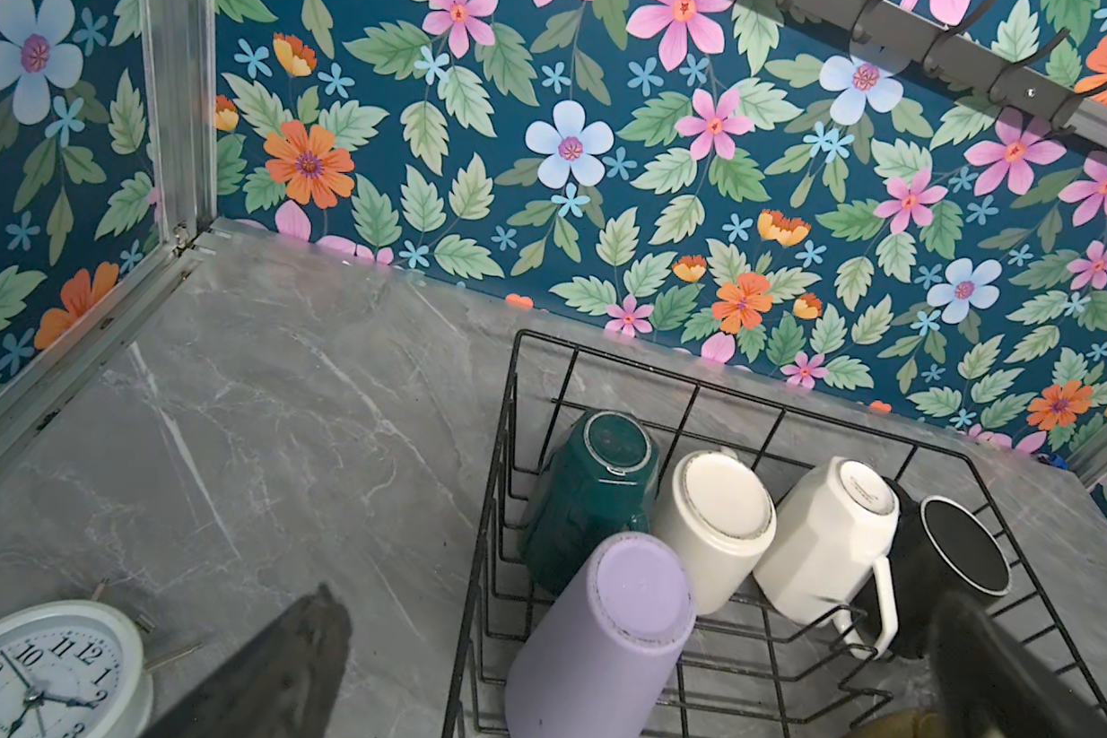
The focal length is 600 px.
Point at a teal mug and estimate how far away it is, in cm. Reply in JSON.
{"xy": [591, 499], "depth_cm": 38.0}
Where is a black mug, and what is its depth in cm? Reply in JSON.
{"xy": [944, 555], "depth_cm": 45.0}
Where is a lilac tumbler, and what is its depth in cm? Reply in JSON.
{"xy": [597, 659], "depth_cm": 29.3}
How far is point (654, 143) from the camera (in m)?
0.621
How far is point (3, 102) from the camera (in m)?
0.406
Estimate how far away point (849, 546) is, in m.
0.433
